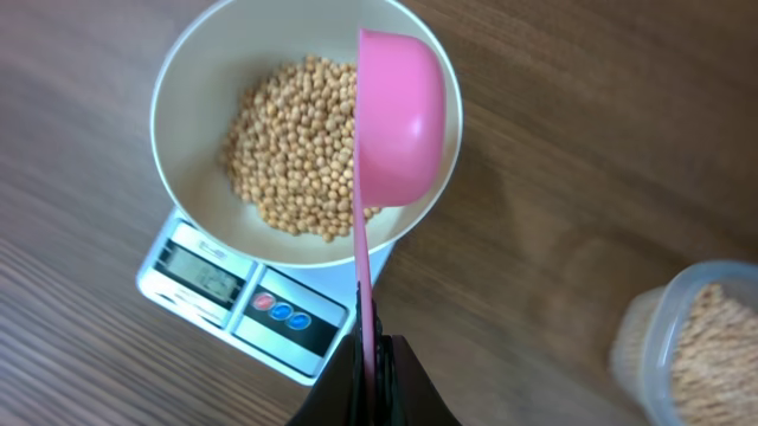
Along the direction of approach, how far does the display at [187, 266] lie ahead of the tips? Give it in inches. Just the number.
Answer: 6.3
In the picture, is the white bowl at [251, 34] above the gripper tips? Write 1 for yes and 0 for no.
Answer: 1
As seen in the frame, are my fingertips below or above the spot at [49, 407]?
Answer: above
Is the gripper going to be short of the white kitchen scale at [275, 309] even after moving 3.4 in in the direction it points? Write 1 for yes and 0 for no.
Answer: 1
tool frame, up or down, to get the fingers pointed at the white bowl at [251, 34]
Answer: up
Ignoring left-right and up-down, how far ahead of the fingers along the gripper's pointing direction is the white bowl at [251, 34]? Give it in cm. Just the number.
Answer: 19.1
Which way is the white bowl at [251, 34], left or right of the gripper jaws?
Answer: left
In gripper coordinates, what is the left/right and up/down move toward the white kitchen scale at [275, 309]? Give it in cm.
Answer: 7.1 to the left, 10.2 down
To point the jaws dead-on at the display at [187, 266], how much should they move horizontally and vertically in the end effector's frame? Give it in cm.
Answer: 13.5 to the left, 7.8 down
